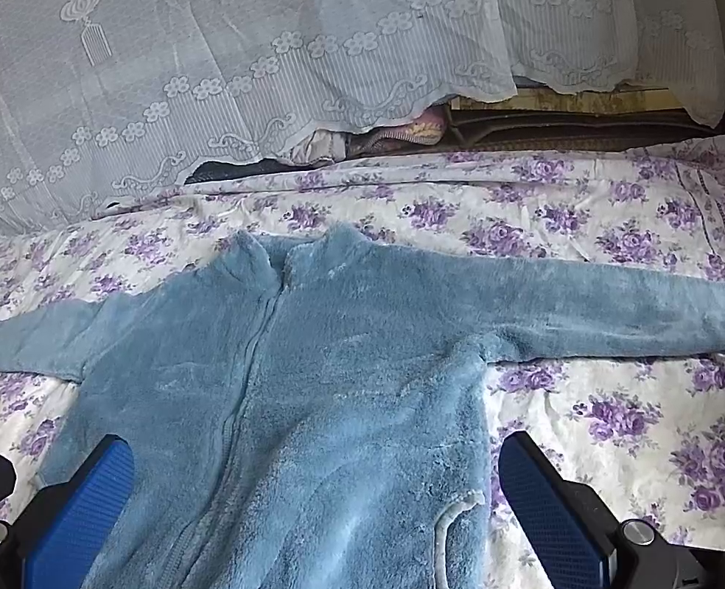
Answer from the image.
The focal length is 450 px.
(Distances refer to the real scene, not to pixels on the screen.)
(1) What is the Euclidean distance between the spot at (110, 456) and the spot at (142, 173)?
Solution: 31.9 inches
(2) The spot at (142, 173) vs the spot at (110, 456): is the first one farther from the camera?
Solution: Yep
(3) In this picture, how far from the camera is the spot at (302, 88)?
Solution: 26.6 inches
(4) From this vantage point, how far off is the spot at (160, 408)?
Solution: 12.5 inches
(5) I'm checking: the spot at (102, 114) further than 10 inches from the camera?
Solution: Yep
